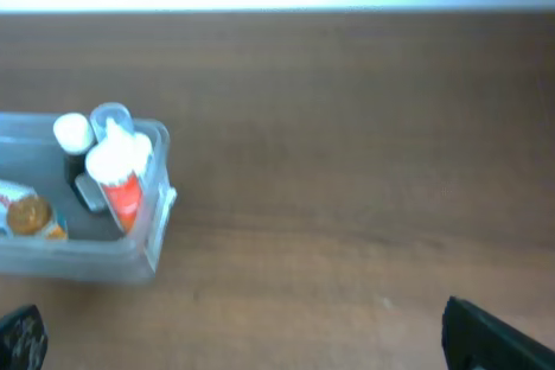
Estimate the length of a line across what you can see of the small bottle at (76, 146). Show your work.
Actual size ≈ 5.5 cm
Opposite edges: (69, 113), (82, 172)
Size in pixels = √((82 − 69)² + (172 − 113)²) = 60 px
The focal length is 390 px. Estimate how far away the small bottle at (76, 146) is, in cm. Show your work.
Depth = focal length × actual size ÷ size in pixels = 390 × 5.5 ÷ 60 = 35.8 cm
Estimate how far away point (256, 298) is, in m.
0.36
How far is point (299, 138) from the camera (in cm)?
46.9
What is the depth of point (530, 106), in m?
0.48
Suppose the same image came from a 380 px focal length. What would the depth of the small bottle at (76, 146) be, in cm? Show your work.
Depth = focal length × actual size ÷ size in pixels = 380 × 5.5 ÷ 60 = 34.8 cm
